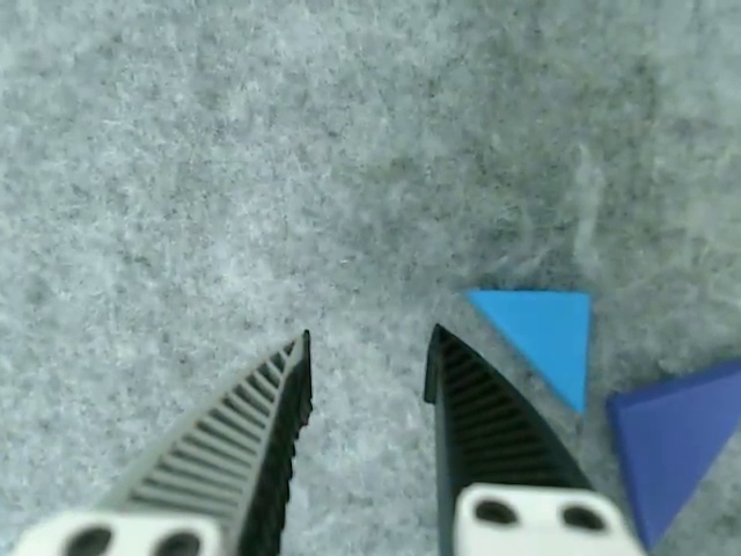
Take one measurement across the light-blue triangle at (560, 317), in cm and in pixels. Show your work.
True size: about 2.2 cm
Edges: (524, 353), (585, 294)
Size in pixels = sqrt((585 - 524)^2 + (353 - 294)^2) = 85 px
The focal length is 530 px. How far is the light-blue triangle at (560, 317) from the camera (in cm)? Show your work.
Depth = focal length * true size / size in pixels = 530 * 2.2 / 85 = 13.7 cm
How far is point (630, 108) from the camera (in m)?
0.140
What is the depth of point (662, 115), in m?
0.140
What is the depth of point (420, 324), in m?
0.148
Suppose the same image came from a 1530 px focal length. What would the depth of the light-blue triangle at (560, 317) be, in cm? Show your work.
Depth = focal length * true size / size in pixels = 1530 * 2.2 / 85 = 39.6 cm
